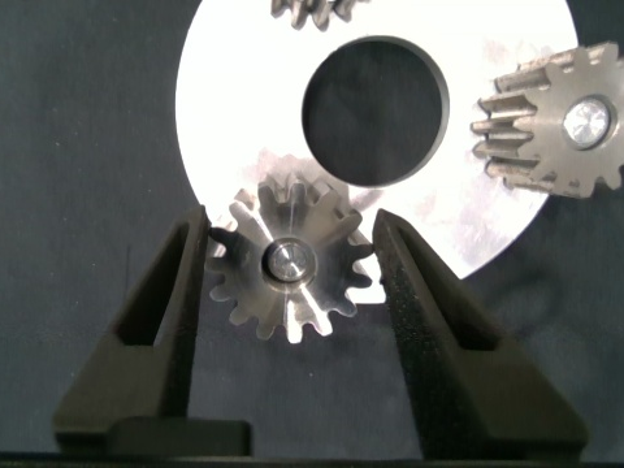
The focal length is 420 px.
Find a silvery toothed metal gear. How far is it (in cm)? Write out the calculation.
Location: (573, 111)
Edge pixels: (551, 57), (592, 191)
Size in the image = √((592 - 551)² + (191 - 57)²) = 140 px
Actual size ≈ 4.0 cm
Depth = focal length × actual size / size in the image = 420 × 4.0 / 140 = 12.0 cm
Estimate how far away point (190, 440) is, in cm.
6.1
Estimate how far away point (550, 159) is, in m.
0.119
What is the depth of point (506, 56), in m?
0.140
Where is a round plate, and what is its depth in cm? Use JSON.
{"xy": [250, 60], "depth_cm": 14.3}
